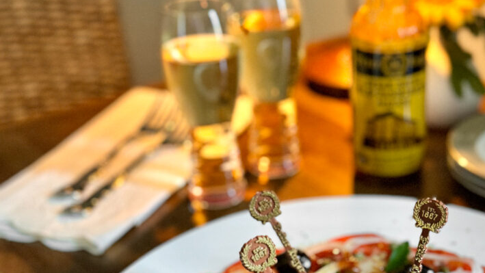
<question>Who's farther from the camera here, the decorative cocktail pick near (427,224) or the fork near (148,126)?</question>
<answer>Of the decorative cocktail pick near (427,224) and the fork near (148,126), the one with the larger depth is the fork.</answer>
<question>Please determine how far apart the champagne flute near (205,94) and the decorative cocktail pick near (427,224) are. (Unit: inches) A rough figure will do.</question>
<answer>The vector from the champagne flute near (205,94) to the decorative cocktail pick near (427,224) has a length of 9 in.</answer>
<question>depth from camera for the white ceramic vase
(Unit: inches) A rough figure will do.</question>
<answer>Judging by eye, the white ceramic vase is 32 in from the camera.</answer>
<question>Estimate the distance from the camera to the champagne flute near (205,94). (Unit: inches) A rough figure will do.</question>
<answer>The champagne flute near (205,94) has a depth from the camera of 28 in.</answer>
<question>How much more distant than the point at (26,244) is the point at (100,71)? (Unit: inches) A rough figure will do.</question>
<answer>Relative to the point at (26,244), the point at (100,71) is further back by 15 in.</answer>
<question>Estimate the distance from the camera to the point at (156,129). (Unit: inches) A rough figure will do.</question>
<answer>In this image, the depth of the point at (156,129) is roughly 33 in.</answer>
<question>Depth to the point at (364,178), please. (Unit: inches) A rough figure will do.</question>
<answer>The point at (364,178) sits 31 in from the camera.</answer>
